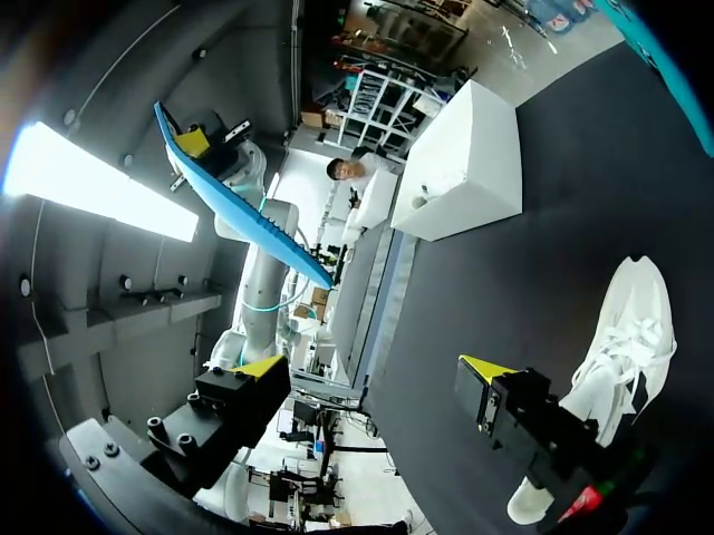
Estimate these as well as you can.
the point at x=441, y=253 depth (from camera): 648 mm
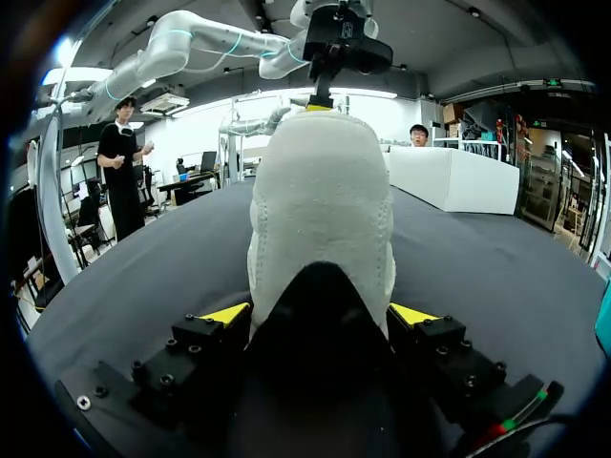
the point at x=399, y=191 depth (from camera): 577 mm
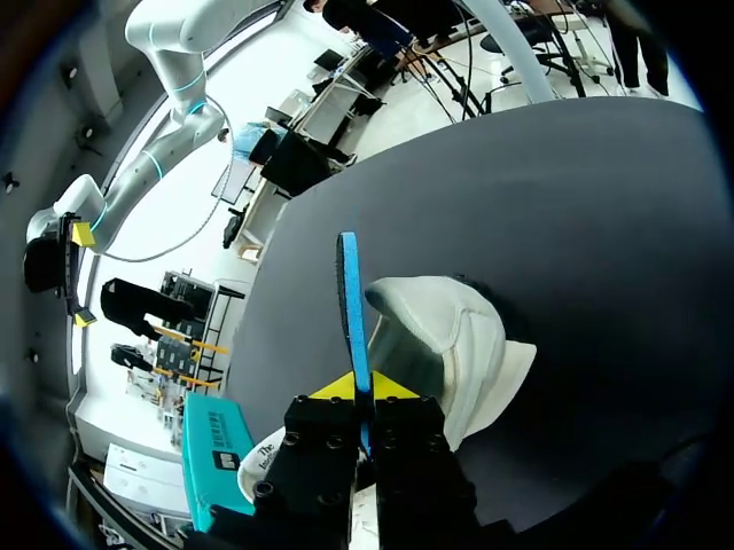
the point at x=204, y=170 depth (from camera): 2307 mm
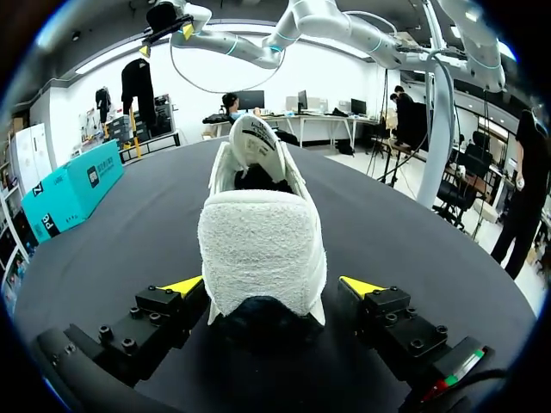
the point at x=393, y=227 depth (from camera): 222 mm
